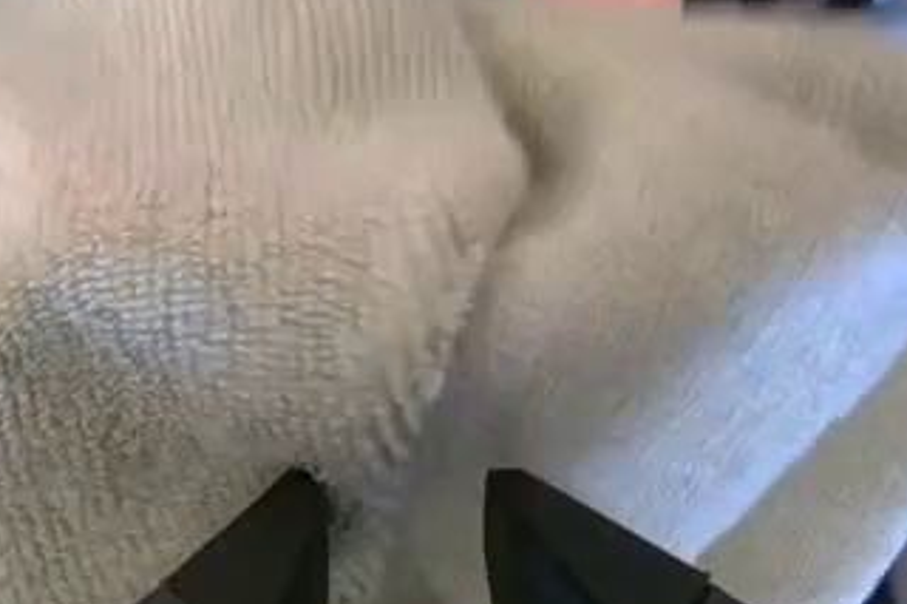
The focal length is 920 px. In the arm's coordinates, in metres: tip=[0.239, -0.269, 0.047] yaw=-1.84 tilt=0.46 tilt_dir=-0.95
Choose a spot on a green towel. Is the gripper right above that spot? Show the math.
Green towel: at (386, 440)
Where the gripper would land: (410, 506)
Gap right in the picture ≈ -0.006 m
Gap up in the picture ≈ 0.009 m
Picture right, in the arm's axes = (cos(yaw), sin(yaw)) = (cos(-1.84), sin(-1.84)) = (-0.266, -0.964)
Picture up, in the arm's axes = (-sin(yaw), cos(yaw)) = (0.964, -0.266)
Move = gap right * picture right + gap up * picture up = -0.006 * (-0.266, -0.964) + 0.009 * (0.964, -0.266) = (0.010, 0.003) m
Target = tip + move = (0.239, -0.269) + (0.010, 0.003) = (0.249, -0.266) m
Length of the move = sqrt(0.010^2 + 0.003^2) = 0.010 m
Lined up (within 0.02 m)? 0.010 < 0.02, so yes
